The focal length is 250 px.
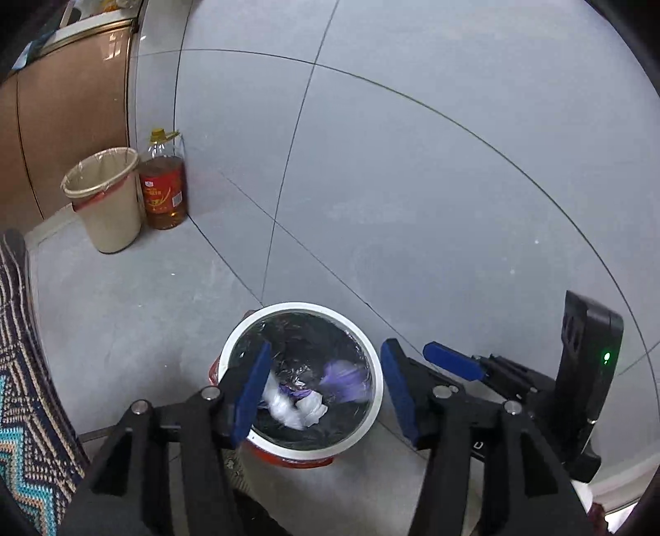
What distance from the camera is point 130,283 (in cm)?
60.4

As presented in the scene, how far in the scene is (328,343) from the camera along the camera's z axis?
45.7 cm

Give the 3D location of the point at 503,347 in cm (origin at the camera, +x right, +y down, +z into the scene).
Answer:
(23.6, 9.3, 26.9)

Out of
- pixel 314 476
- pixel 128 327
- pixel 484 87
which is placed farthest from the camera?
pixel 128 327

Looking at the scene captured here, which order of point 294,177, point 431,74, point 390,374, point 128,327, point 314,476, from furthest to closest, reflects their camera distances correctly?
point 128,327
point 314,476
point 294,177
point 431,74
point 390,374

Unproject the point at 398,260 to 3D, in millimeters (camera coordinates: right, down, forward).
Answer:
(97, -24, 335)

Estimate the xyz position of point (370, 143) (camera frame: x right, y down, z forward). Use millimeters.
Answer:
(53, -165, 276)

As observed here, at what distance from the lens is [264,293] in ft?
2.180

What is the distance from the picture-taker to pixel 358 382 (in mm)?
411

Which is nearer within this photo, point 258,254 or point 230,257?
point 258,254

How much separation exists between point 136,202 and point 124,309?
0.344 m

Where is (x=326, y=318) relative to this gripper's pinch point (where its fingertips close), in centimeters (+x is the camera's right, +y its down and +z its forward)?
(0.0, 3.4, 30.0)

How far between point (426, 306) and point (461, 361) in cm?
15.7

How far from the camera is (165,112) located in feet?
1.865

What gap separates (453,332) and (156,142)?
880 millimetres

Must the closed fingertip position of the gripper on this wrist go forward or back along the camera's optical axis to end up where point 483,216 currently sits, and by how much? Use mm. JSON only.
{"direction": "forward", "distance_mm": 97}

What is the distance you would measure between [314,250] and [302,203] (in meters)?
0.084

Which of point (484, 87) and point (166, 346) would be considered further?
point (166, 346)

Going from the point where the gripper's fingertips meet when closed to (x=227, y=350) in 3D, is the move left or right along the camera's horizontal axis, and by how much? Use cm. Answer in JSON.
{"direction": "left", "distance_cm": 14.6}

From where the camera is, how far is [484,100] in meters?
0.164

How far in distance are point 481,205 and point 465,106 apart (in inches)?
4.17

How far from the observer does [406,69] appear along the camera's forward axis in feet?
0.640

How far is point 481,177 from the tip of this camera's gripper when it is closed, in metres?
0.224

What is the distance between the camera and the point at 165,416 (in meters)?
0.062

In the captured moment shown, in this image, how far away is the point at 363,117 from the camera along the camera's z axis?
0.863 feet

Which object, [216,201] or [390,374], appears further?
[216,201]

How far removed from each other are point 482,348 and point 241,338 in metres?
0.354
